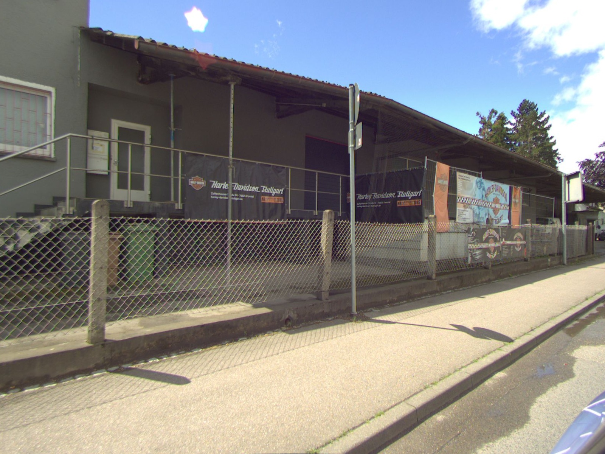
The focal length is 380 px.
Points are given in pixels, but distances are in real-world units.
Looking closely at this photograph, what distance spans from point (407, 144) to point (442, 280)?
990 centimetres

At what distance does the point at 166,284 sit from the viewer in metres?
6.81

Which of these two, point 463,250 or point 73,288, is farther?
point 463,250

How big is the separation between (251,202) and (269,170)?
96 centimetres

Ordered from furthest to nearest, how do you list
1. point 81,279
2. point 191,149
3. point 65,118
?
point 191,149, point 65,118, point 81,279

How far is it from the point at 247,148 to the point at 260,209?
8.52 ft

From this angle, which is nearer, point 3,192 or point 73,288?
point 73,288

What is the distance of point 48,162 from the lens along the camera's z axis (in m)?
7.49

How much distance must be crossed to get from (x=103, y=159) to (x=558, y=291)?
1050 cm

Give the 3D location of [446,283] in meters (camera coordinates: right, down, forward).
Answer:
(2.98, 1.14, 7.86)

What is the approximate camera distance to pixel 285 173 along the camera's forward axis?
9598 mm

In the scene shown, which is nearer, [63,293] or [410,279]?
[63,293]

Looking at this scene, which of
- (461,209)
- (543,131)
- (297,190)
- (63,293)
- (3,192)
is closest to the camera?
(63,293)

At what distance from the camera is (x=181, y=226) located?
942 centimetres

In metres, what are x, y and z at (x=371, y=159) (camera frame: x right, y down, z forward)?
(2.72, -2.53, 14.74)

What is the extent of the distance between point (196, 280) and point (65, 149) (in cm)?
382

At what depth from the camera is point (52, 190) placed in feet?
24.7

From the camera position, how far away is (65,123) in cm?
767

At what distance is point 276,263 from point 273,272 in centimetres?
161

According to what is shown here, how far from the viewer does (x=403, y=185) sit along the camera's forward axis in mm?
9814

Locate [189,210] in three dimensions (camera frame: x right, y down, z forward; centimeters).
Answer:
(-236, -32, 778)

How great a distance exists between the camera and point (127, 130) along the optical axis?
10.4m

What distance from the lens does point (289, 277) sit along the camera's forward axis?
795 centimetres
